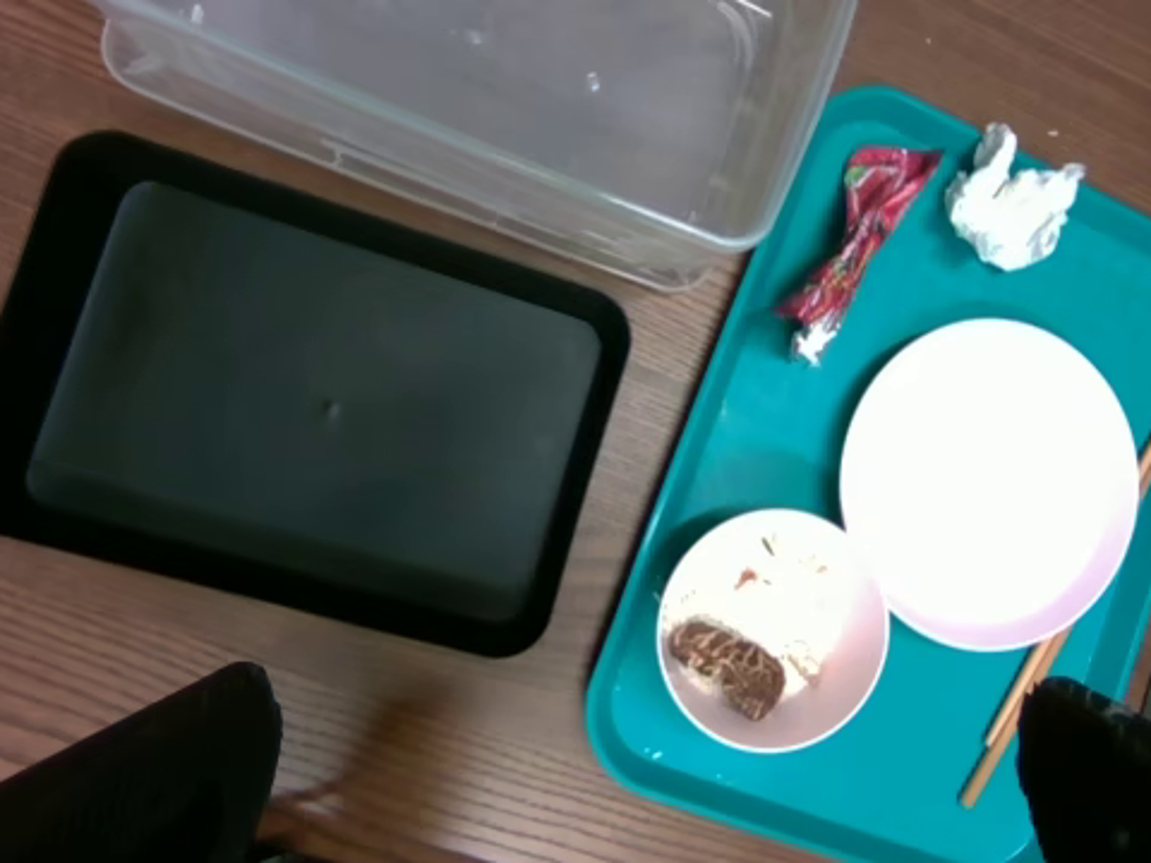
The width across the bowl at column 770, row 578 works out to 11.7 centimetres.
